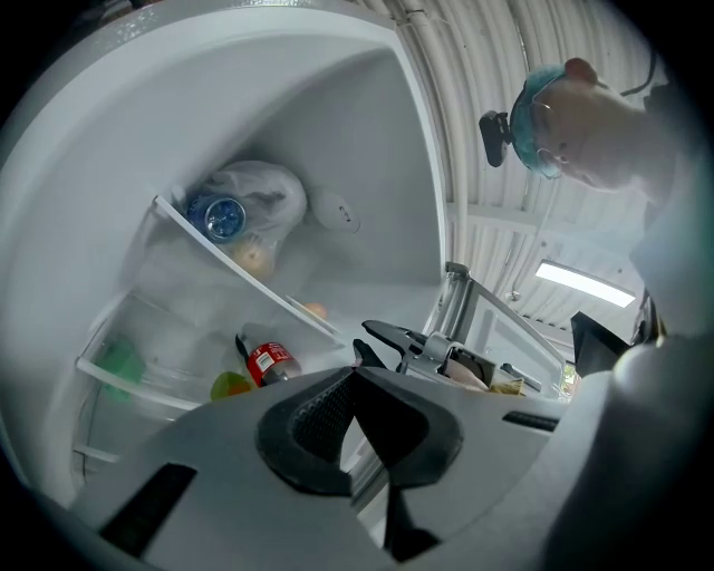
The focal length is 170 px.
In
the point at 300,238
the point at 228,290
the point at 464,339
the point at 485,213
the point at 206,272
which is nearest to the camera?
the point at 464,339

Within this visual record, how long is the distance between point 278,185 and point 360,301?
0.31 m

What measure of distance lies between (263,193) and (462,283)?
42.7cm

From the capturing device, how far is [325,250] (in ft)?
1.65

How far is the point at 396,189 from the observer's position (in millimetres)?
218

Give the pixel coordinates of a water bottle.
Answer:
[220, 218]

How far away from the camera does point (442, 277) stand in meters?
0.34

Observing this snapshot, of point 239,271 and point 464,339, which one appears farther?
point 464,339

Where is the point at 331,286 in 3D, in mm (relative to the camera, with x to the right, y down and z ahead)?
(-73, 2, 501)

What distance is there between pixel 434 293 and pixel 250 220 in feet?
1.32

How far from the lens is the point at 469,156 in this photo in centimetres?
106.6

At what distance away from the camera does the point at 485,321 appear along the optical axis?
291mm

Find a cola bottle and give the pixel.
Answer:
[269,364]

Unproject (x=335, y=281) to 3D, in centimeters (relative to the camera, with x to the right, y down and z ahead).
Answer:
(-6.3, -1.1, 50.4)

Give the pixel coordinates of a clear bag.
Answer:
(269,192)

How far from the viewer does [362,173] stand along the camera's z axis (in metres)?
0.22

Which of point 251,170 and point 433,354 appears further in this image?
point 251,170

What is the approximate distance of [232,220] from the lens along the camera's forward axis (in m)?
0.19

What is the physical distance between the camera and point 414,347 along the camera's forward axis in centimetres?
19.5

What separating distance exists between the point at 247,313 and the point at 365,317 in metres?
0.34
